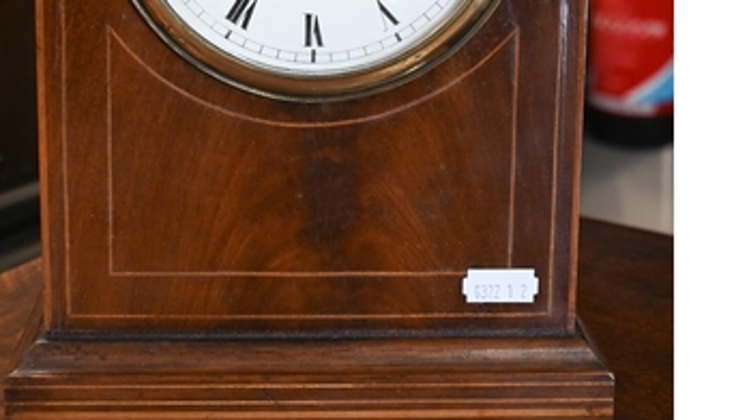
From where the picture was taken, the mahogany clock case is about 24.2 in away.
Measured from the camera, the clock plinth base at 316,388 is 24.0 in away.
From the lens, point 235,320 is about 24.4 in away.
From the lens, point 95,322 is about 24.3 in away.
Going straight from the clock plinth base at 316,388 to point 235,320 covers 1.4 in.
